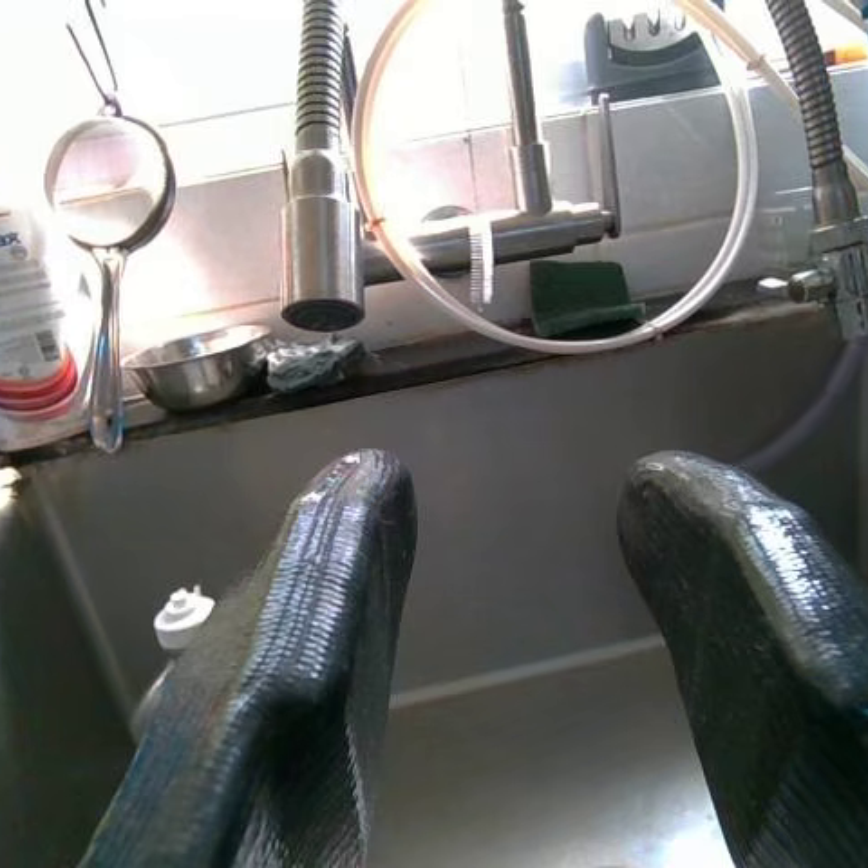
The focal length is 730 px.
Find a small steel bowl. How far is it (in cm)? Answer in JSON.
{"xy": [196, 371], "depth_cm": 41.7}
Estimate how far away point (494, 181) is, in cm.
46.7
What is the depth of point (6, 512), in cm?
39.8
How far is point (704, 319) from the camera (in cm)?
45.4
